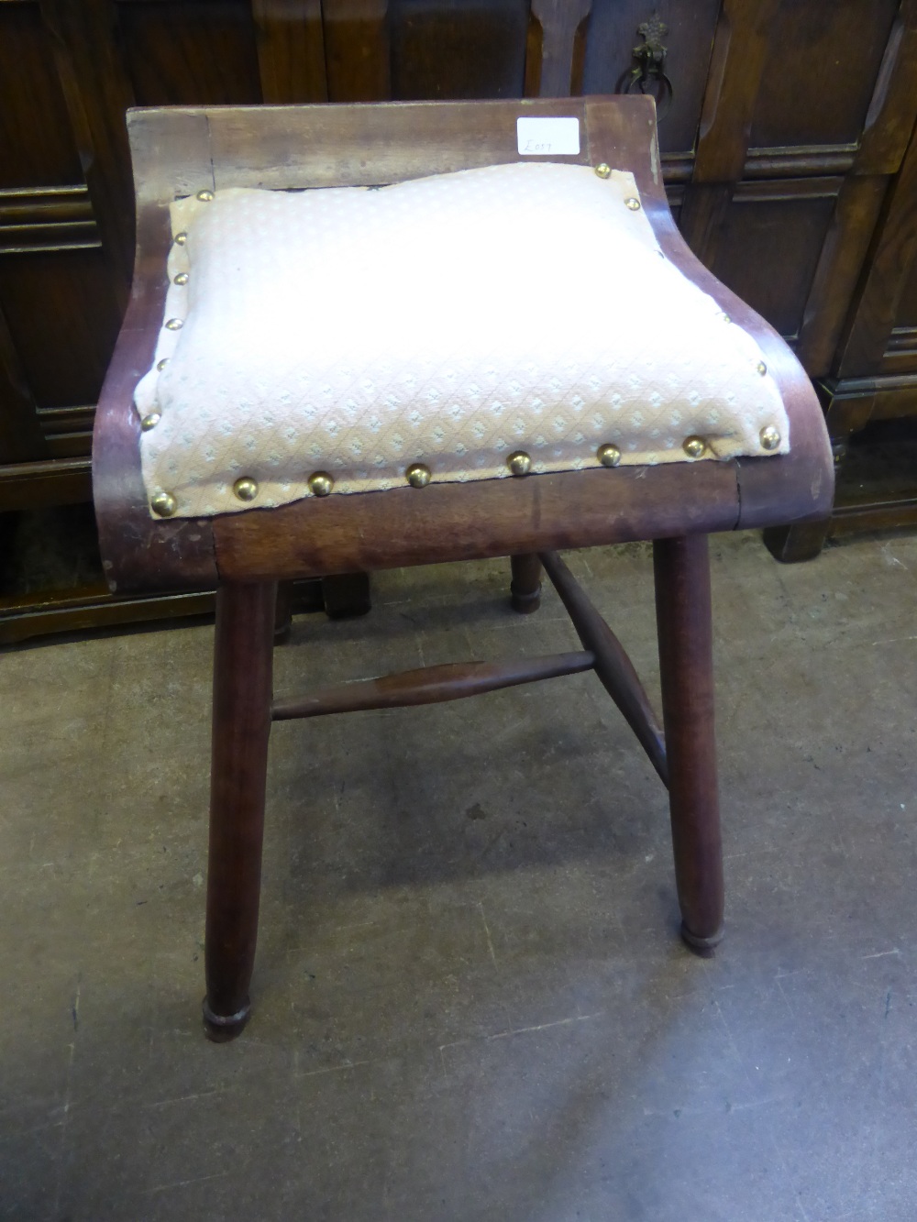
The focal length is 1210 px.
Please, the length of the upholstered seat cushion?
A. 53 centimetres
B. 20 centimetres
C. 32 centimetres
D. 87 centimetres

C

What width must the gripper clear to close on the turned wooden leg seen at (237, 798)?
A. 7 centimetres
B. 3 centimetres
C. 14 centimetres
D. 2 centimetres

B

Estimate how far the brass tack row seen at (425, 476) lies from the upholstered seat cushion seen at (433, 338) in the physical scene.
A. 5 centimetres
B. 7 centimetres
C. 12 centimetres
D. 3 centimetres

B

What's the camera depth reading for the turned wooden leg seen at (237, 798)?
A. 80 centimetres
B. 37 centimetres
C. 17 centimetres
D. 172 centimetres

A

Roughly how long would you say the brass tack row seen at (425, 476) is?
A. 74 centimetres
B. 34 centimetres
C. 16 centimetres

B

